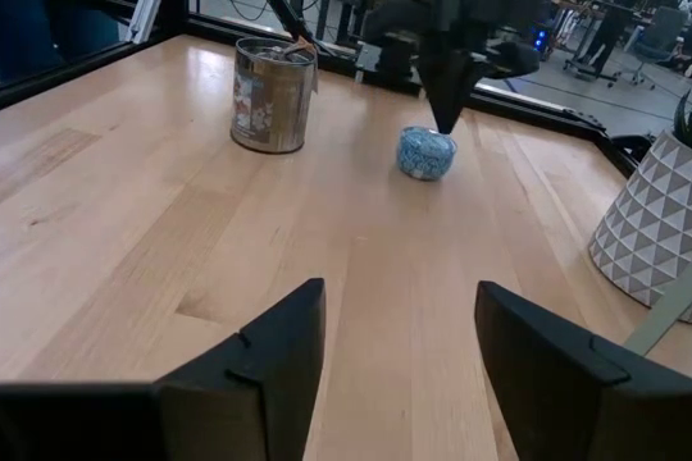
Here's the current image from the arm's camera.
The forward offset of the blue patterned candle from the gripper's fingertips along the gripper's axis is 0.331 metres.
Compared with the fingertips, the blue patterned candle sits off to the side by 0.051 metres to the right.
